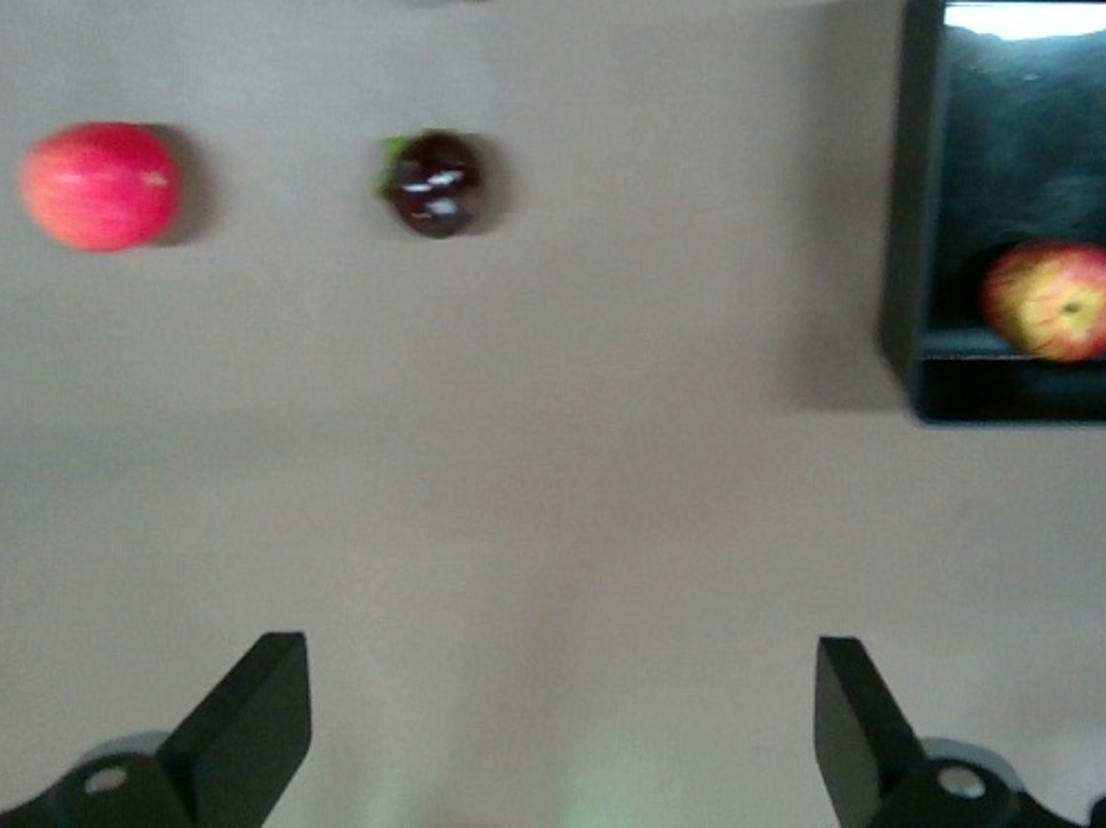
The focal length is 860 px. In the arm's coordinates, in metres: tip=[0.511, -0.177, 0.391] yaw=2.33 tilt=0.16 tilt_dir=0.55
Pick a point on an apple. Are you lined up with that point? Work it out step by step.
Apple: at (1058, 296)
Spot straight below the gripper: (619, 302)
Offset right in the image ≈ 0.244 m
Offset up in the image ≈ 0.013 m
Image right, in the arm's axes = (cos(yaw), sin(yaw)) = (cos(2.33), sin(2.33)) = (-0.688, 0.725)
Image up, in the arm's axes = (-sin(yaw), cos(yaw)) = (-0.725, -0.688)
Move = offset right · image right + offset up · image up = 0.244 · (-0.688, 0.725) + 0.013 · (-0.725, -0.688) = (-0.177, 0.168) m
Goal = tip + move = (0.511, -0.177) + (-0.177, 0.168) = (0.334, -0.009) m
Distance to move = √((-0.177)² + 0.168²) = 0.244 m
Lined up (within 0.02 m)? 0.244 ≥ 0.02, so no
